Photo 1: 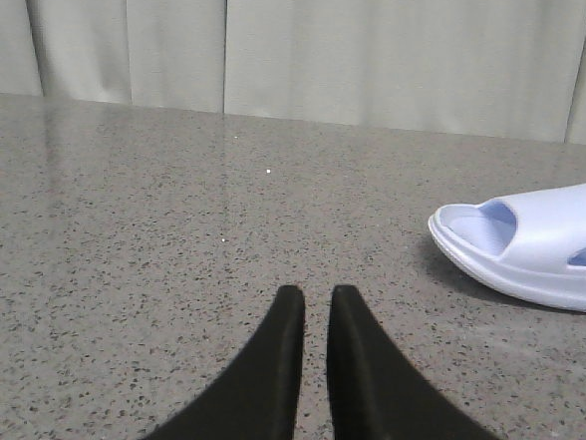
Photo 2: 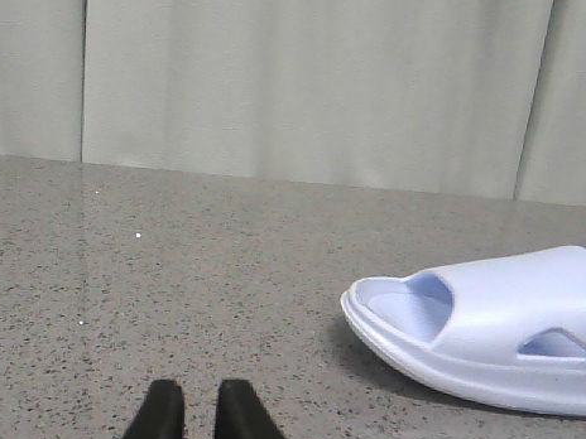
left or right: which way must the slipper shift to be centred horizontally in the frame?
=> left
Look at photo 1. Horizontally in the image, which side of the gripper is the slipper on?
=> right
